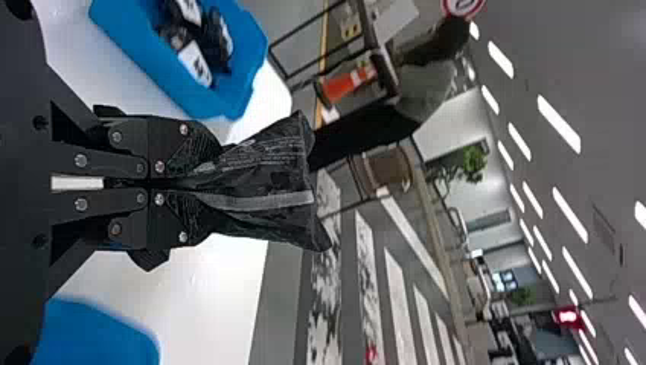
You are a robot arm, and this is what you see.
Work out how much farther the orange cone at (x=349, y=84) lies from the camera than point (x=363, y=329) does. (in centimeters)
61 cm.
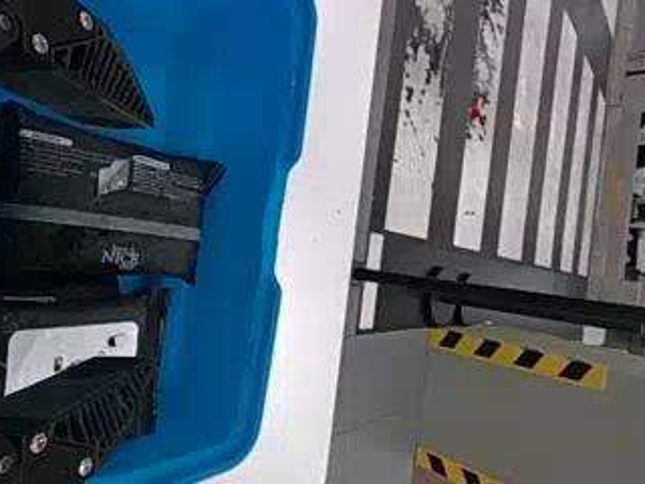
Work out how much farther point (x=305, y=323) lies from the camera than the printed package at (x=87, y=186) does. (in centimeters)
20 cm.
